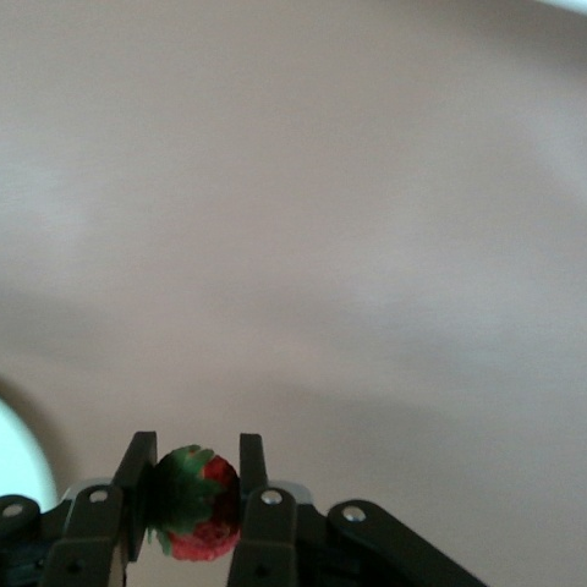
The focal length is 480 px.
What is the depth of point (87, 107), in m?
0.308
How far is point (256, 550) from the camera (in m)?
0.090
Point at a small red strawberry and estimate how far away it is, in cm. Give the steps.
Position in the image: (195, 513)
Edge pixels: (192, 445), (192, 560)
Span in the image = 560 - 445 = 115 px
Physical span ≈ 3.2 cm
Distance from the camera = focal length × physical span / span in the image = 480 × 3.2 / 115 = 13.4 cm
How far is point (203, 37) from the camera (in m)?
0.307
